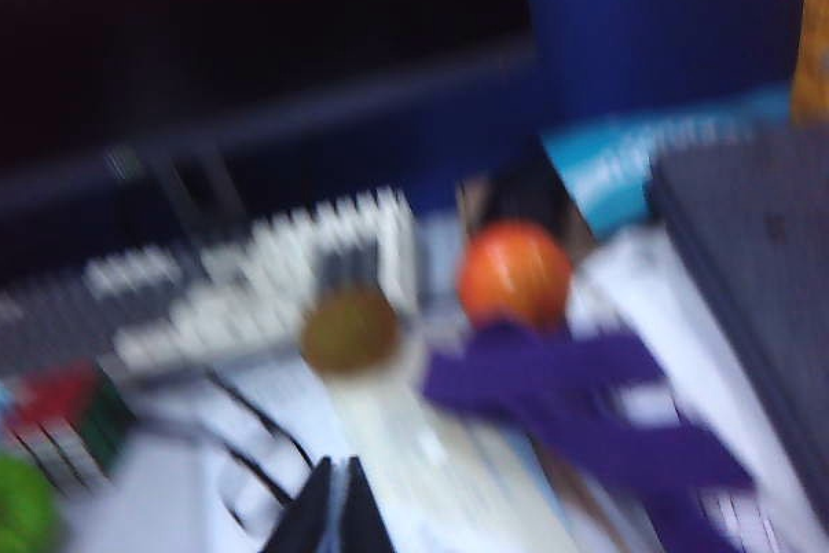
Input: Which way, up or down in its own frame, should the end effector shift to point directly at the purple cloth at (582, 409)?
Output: It's down in the gripper's frame.
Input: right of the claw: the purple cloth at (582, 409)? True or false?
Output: true
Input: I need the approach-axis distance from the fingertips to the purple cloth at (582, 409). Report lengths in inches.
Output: About 6.0 in, forward only.
